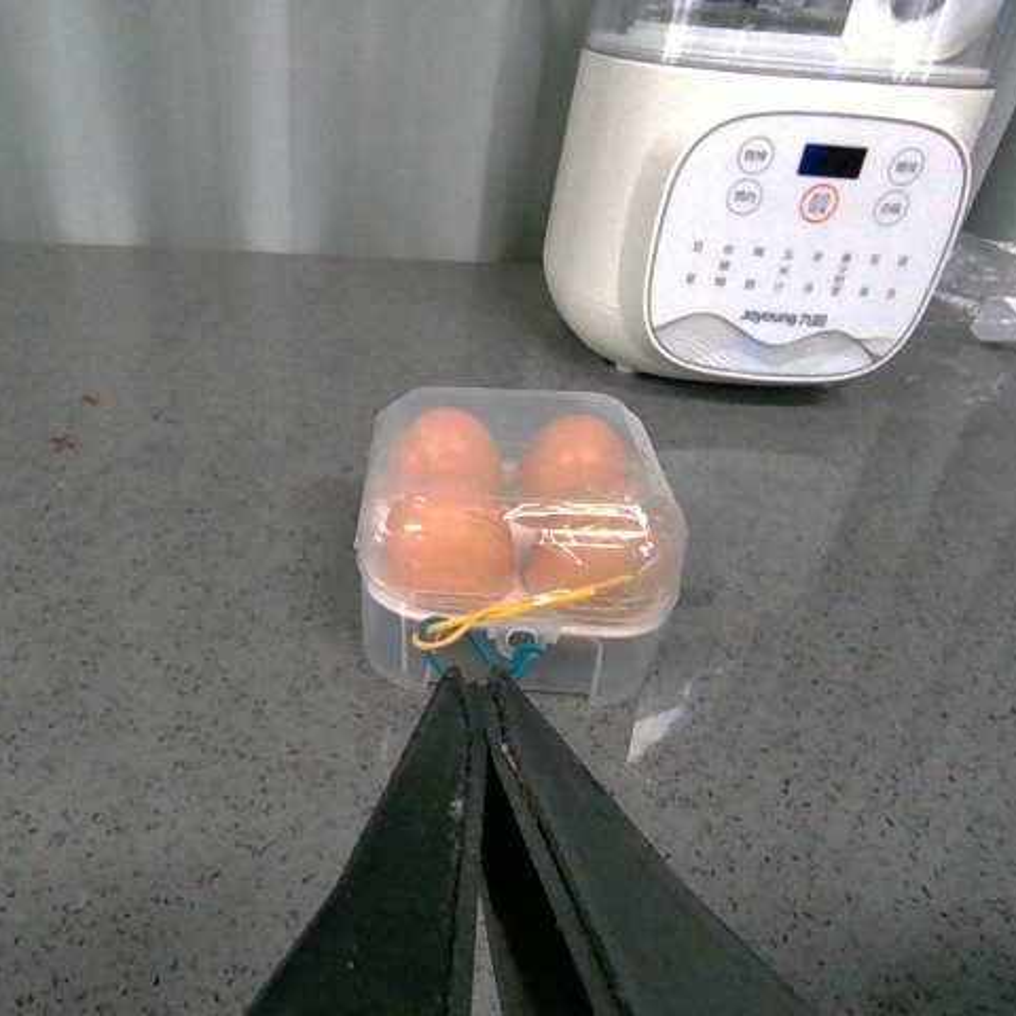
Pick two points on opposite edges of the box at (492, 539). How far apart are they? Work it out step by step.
Real size ≈ 9.4 cm
Opposite edges: (359, 530), (682, 554)
Size in pixels = sqrt((682 - 359)^2 + (554 - 530)^2) = 324 px
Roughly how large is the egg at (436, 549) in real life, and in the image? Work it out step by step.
Real size ≈ 3.9 cm
Opposite edges: (379, 549), (513, 549)
Size in pixels = 513 - 379 = 134 px
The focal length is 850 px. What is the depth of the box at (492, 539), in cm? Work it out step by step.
Depth = focal length * real size / size in pixels = 850 * 9.4 / 324 = 24.7 cm
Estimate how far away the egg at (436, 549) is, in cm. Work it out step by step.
Depth = focal length * real size / size in pixels = 850 * 3.9 / 134 = 24.7 cm
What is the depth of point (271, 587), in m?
0.306
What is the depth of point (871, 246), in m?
0.404
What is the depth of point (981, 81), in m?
0.403
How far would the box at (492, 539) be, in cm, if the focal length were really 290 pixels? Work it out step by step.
Depth = focal length * real size / size in pixels = 290 * 9.4 / 324 = 8.4 cm
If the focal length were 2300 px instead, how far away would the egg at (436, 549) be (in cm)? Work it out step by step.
Depth = focal length * real size / size in pixels = 2300 * 3.9 / 134 = 66.9 cm
